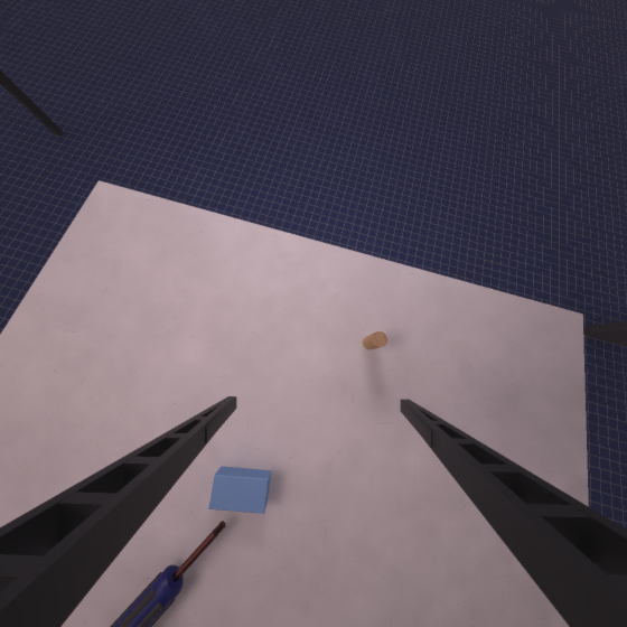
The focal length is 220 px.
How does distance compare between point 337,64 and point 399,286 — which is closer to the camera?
point 399,286

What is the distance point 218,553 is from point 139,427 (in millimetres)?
154

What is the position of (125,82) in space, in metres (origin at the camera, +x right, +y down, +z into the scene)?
(-1.302, -1.605, 1.511)

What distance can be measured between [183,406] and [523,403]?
16.14 inches

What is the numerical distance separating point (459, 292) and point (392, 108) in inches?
77.55

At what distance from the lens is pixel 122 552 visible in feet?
0.711

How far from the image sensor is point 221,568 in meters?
0.217

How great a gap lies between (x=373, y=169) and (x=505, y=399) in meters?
1.580

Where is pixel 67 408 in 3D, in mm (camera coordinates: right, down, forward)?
(-276, 106, 244)

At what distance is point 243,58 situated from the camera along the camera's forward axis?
1.619 m

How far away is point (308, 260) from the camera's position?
0.301 m

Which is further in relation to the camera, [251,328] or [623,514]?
[623,514]

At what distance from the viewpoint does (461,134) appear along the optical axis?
1.544m

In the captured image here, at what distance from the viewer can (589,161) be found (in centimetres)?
154.2

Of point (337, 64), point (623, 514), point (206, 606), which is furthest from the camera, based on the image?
point (337, 64)

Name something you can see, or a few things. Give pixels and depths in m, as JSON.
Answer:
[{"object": "cylinder", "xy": [375, 340], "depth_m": 0.238}, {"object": "block", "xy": [240, 489], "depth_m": 0.217}, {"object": "screwdriver", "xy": [161, 590], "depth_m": 0.193}]

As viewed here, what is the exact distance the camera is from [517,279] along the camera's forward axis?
129.6cm

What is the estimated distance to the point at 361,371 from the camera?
0.883ft
